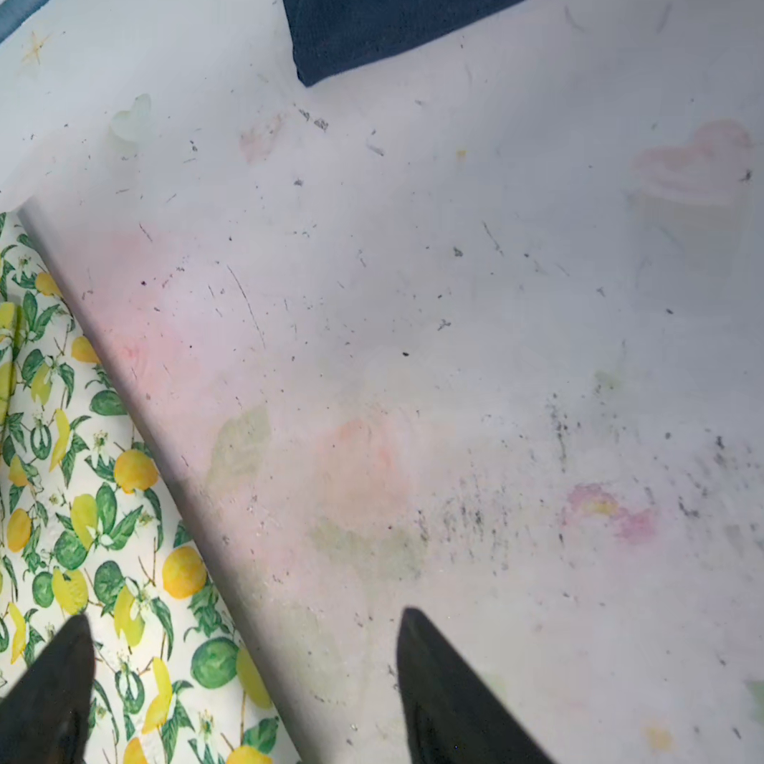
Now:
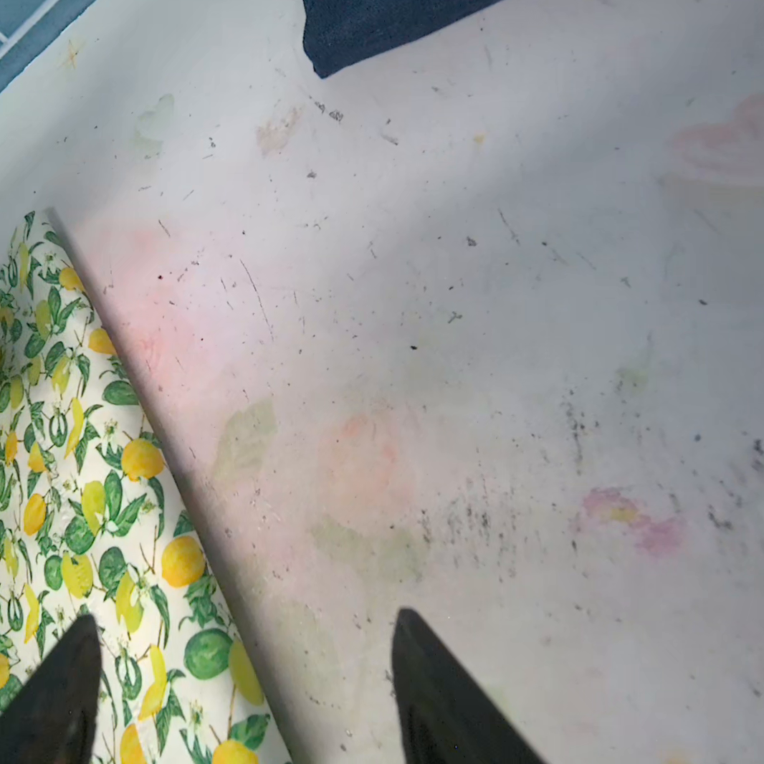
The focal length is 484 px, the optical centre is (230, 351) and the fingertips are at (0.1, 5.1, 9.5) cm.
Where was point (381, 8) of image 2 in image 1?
[370, 21]
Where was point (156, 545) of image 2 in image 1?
[156, 557]
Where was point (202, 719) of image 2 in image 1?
[213, 728]
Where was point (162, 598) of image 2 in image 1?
[164, 610]
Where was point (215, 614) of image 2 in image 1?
[220, 622]
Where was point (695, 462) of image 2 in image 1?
[666, 458]
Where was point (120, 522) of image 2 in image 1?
[115, 536]
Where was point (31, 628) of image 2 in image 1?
[18, 648]
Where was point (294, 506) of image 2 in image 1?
[292, 511]
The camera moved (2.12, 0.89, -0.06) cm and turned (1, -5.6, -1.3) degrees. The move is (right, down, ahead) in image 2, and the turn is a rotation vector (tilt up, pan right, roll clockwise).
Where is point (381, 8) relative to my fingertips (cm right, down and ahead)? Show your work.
Same point in image 1: (370, 21)
Lens distortion: small
With the camera's turn undone = (370, 21) rotated by (-1, 5.6, 1.3) degrees = (429, 26)
Disparity in x = 429 - 381 = 48 px
Pixels from centre = 429 - 230 = 199 px
Depth = (focal length · move right - pixels from centre · move ahead) / disparity = (484 · 2.12 - 199 · (-0.06)) / 48 = (1026.08 - (-11.94)) / 48 = 1038.02 / 48 = 21.6 cm
Right of the camera ≈ 6.8 cm
Down from the camera ≈ -14.3 cm
Offset = (right, down, depth) - fingertips = (6.8, -14.3, 21.6) - (0.1, 5.1, 9.5) = (6.7, -19.4, 12.1) cm
If I closed now, would that point be between the fingertips? no
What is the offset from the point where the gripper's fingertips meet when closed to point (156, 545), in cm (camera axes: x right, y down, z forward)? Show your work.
Same point in image 1: (156, 557)
Lens distortion: small
With the camera's turn undone = (156, 557) rotated by (-1, 5.6, 1.3) degrees = (199, 564)
Disparity in x = 199 - 156 = 43 px
Pixels from centre = 199 - 230 = -31 px
Depth = (focal length · move right - pixels from centre · move ahead) / disparity = (484 · 2.12 - (-31) · (-0.06)) / 43 = (1026.08 - 1.86) / 43 = 1024.22 / 43 = 23.8 cm
Right of the camera ≈ -3.7 cm
Down from the camera ≈ 8.9 cm
Offset = (right, down, depth) - fingertips = (-3.7, 8.9, 23.8) - (0.1, 5.1, 9.5) = (-3.8, 3.8, 14.3) cm
If I closed now, would that point be between the fingertips? no
